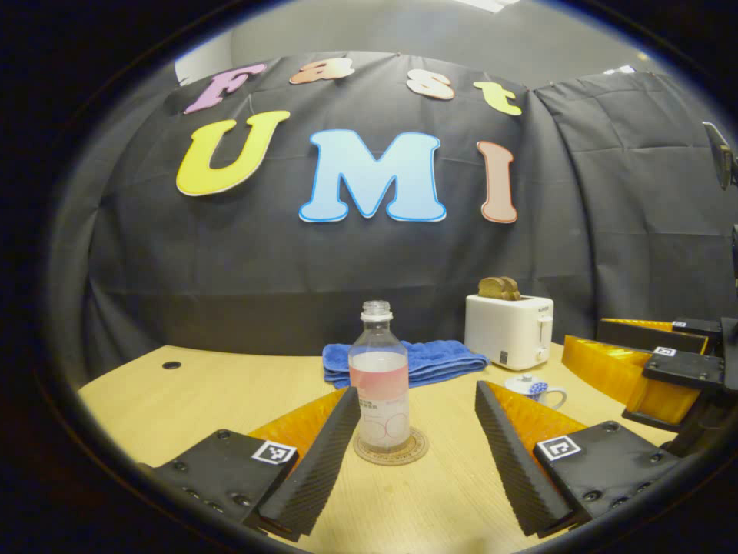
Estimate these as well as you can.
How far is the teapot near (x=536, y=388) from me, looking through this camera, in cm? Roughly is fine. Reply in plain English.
The z-distance from the camera to the teapot near (x=536, y=388) is 23 cm.
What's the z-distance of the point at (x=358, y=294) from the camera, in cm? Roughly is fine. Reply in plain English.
The z-distance from the camera to the point at (x=358, y=294) is 60 cm.
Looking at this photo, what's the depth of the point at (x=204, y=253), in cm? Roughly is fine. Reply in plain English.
The distance between the lens and the point at (x=204, y=253) is 57 cm.
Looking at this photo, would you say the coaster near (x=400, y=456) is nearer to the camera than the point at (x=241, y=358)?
Yes.
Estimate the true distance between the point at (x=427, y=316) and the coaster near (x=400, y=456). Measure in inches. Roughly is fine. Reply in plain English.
Between the point at (x=427, y=316) and the coaster near (x=400, y=456), the distance is 17 in.
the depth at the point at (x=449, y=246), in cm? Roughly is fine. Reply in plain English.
The estimated depth of the point at (x=449, y=246) from the camera is 61 cm.
